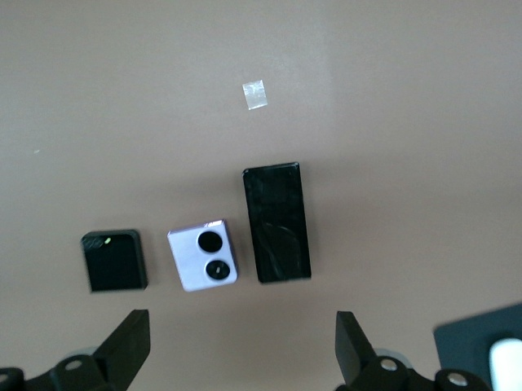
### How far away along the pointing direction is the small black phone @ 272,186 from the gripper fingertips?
approximately 23.5 cm

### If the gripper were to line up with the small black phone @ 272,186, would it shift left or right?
right

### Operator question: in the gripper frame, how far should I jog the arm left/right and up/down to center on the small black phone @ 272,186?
2.1 cm right; 5.7 cm up

